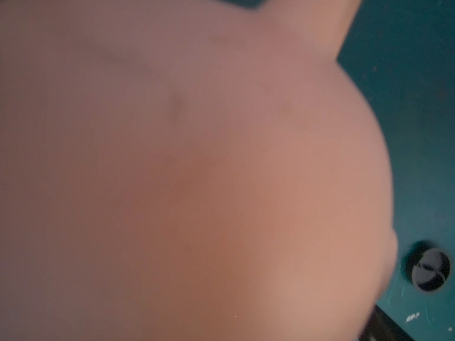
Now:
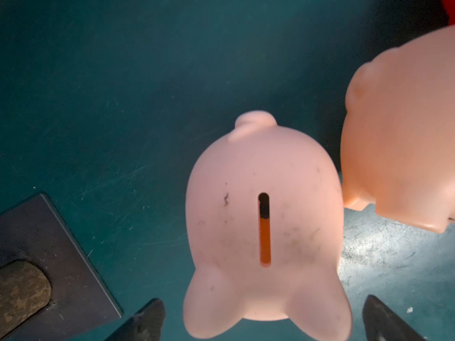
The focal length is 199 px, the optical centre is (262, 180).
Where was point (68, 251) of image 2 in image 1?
out of view
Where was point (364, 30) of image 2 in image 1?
out of view
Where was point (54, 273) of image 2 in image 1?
out of view
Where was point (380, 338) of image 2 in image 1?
on the gripper
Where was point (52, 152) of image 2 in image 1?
out of view
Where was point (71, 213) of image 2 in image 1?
out of view
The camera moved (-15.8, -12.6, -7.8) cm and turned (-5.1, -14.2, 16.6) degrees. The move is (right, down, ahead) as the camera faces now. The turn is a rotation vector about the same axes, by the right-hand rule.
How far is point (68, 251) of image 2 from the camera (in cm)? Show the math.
Match in image 1: out of view, so can't triangulate
Estimated depth: about 20.9 cm
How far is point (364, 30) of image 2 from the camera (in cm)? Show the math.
Match in image 1: out of view, so can't triangulate
Estimated depth: about 15.3 cm
